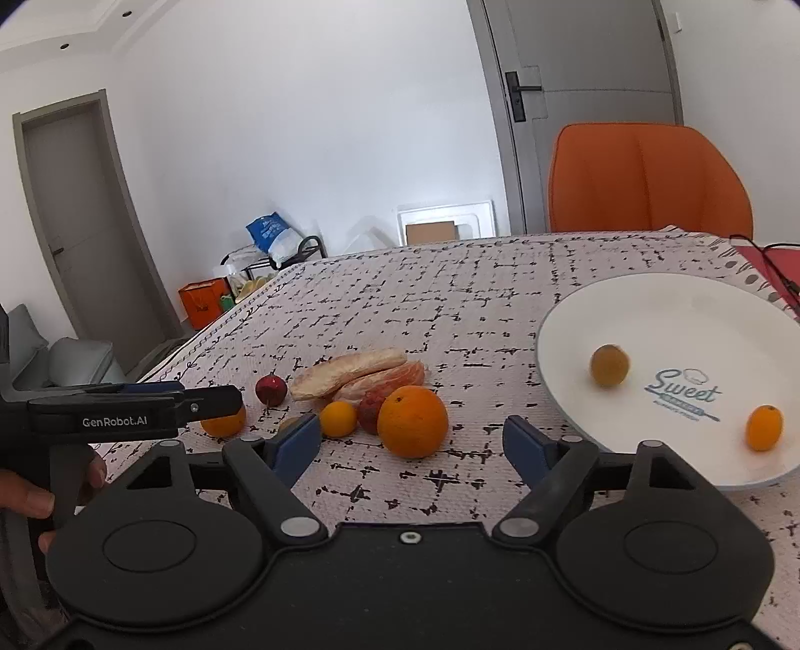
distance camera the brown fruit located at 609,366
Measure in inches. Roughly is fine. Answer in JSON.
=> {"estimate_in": 8}
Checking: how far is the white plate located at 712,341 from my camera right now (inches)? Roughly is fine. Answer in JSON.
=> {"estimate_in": 8}
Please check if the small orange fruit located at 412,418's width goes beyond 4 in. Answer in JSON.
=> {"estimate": false}
